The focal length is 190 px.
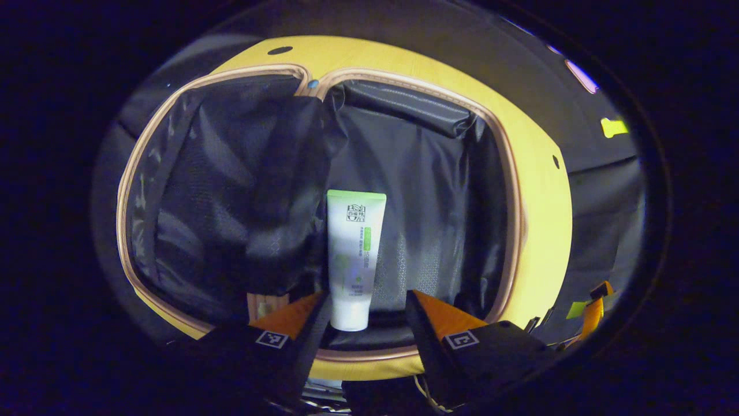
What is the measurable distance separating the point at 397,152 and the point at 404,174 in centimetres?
3.6

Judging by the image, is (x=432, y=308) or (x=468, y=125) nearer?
(x=432, y=308)

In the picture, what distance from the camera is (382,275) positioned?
0.702 feet

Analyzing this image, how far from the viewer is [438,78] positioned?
24.9 cm

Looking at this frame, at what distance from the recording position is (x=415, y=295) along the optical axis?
0.124 metres

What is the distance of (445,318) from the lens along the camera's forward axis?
0.279 feet

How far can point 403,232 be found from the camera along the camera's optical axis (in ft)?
0.751

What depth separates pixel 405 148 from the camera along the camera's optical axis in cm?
24.1

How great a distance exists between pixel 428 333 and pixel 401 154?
0.758 ft

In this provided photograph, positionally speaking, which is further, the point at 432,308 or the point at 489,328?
the point at 432,308

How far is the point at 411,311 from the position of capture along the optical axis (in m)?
0.112

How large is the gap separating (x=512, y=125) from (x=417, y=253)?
40.6 cm

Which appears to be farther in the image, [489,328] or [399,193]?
[399,193]

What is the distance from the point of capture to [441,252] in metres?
0.243

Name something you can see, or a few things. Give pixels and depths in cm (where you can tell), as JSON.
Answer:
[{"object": "suitcase", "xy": [515, 202], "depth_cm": 20.0}, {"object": "black mesh divider", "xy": [219, 190]}]

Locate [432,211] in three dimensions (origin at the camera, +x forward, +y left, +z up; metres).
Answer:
(0.246, -0.088, 0.000)

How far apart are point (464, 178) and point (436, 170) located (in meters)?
0.057

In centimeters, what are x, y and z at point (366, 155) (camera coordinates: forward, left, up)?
(22.3, 0.3, 8.0)
